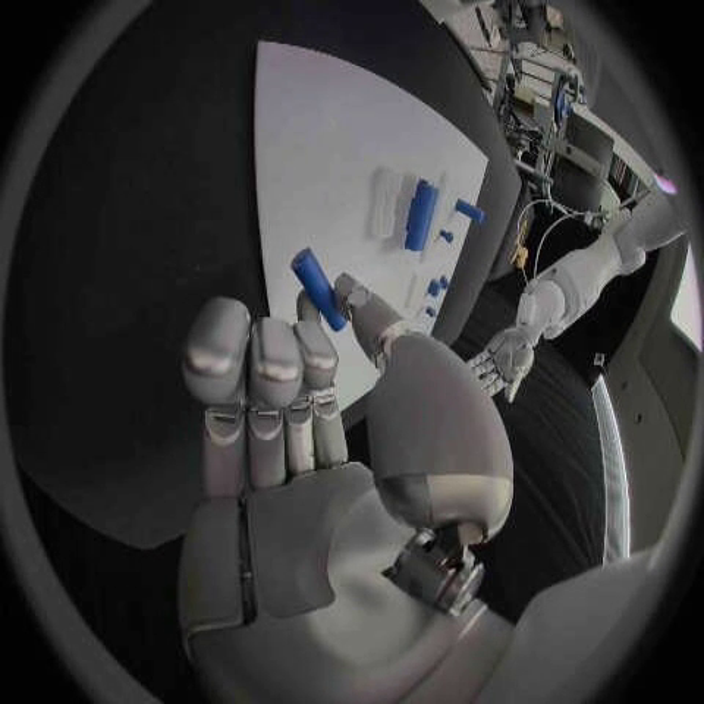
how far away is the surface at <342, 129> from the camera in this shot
around 11.3 centimetres

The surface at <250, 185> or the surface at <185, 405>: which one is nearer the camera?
the surface at <250, 185>

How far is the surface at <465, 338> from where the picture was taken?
around 159.8 centimetres

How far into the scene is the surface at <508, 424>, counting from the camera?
around 98.8 centimetres

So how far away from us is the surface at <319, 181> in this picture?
around 12.8 centimetres

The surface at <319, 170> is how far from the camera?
around 12.3 centimetres

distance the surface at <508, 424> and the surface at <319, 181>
around 145.8 centimetres

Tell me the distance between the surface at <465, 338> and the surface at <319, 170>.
around 184.6 centimetres

